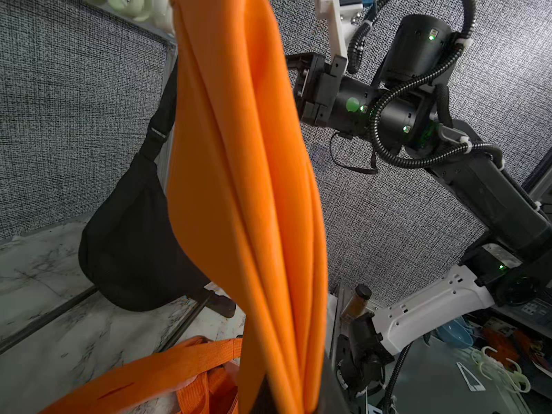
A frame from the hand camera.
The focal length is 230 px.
Between pixel (88, 140) and pixel (416, 98), what's closest to the camera? -> Pixel (416, 98).
Camera distance of pixel (457, 299)? (Unit: cm) -> About 35.9 centimeters.
I need to know which of pixel (117, 256) and pixel (63, 259) is farther from the camera. -> Pixel (63, 259).
Give me the direct distance from pixel (108, 35) to pixel (117, 256). (Unit: cm) -> About 47.3 centimeters.
Camera distance of pixel (108, 35)? (Unit: cm) -> About 55.3 centimeters.
